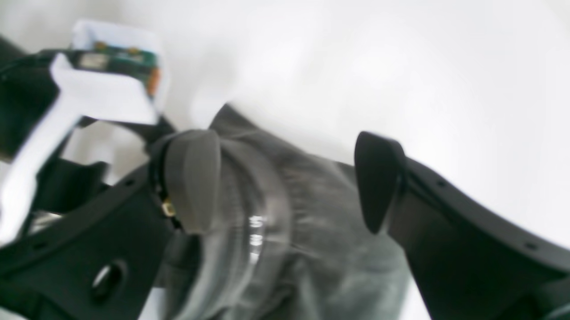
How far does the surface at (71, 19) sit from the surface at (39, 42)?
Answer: 4.2 cm.
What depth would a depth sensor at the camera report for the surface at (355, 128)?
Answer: 29.1 cm.
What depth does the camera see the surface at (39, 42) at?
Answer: 26.5 cm.
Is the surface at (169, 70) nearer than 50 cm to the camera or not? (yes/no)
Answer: Yes.
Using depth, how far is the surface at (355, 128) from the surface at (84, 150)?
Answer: 30.1 cm.
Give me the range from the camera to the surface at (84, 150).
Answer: 26.0 cm.
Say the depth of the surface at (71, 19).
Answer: 27.4 cm.
